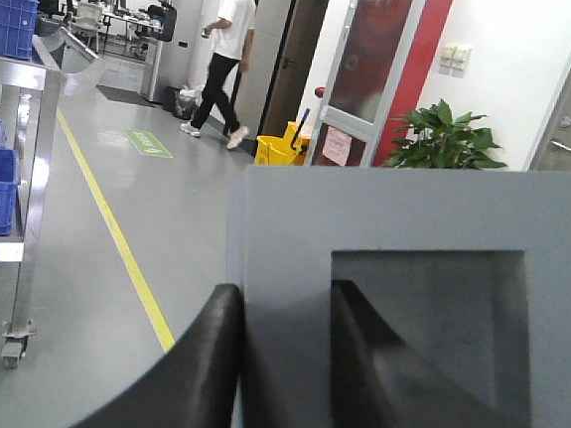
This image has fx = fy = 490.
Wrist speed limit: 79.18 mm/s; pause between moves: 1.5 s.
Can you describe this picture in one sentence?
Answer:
A large grey box-like object and two blurry dark gripper fingers fill the foreground, with a grey floor and a person in the background of an indoor work area.
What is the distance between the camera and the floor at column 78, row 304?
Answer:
1.85 metres
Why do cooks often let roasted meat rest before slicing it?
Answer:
Resting helps the meat hold on to its juices when it is cut.
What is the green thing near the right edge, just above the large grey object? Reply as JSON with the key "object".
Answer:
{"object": "leafy plant"}
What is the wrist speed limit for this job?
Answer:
The wrist speed limit is 79.18 mm/s.
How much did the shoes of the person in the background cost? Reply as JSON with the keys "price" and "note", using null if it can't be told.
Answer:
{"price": null, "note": "The photo doesn't show what the shoes cost, so I can't tell."}
